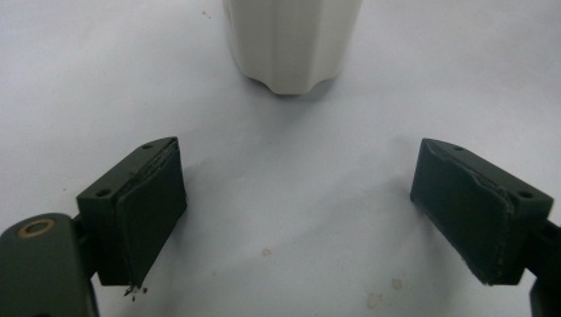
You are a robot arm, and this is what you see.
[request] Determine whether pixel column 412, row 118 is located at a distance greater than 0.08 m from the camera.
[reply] Yes.
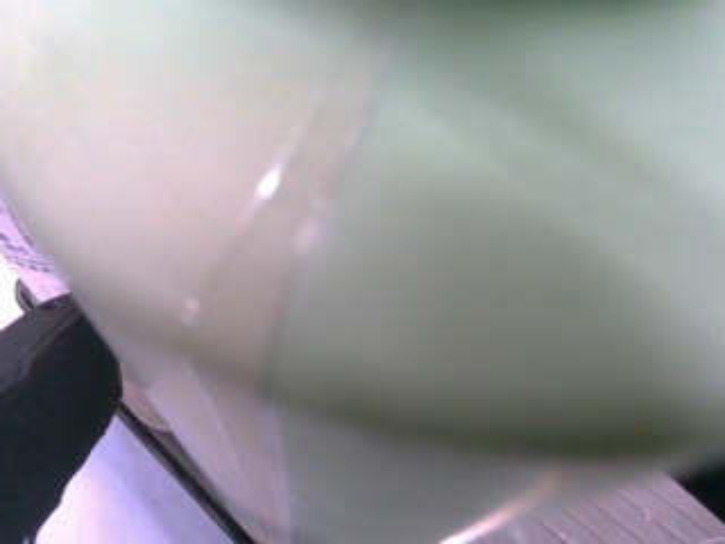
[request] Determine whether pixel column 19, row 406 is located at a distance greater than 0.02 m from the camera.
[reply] Yes.
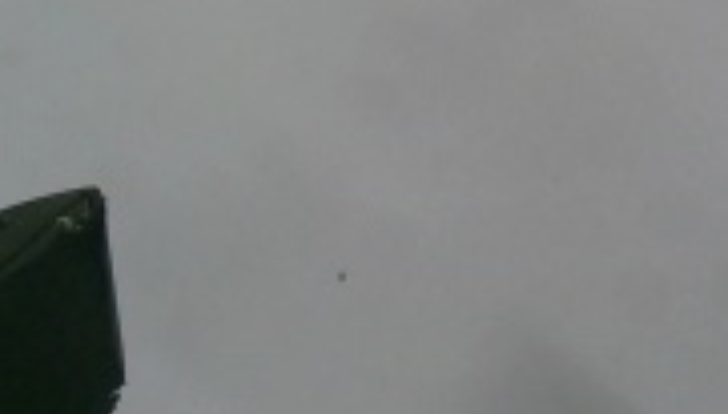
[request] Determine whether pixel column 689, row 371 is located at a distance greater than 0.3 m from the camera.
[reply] No.
